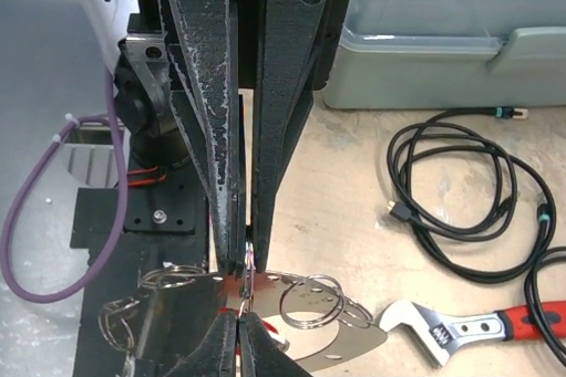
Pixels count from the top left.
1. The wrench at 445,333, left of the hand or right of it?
right
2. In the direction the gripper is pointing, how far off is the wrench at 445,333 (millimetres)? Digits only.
144
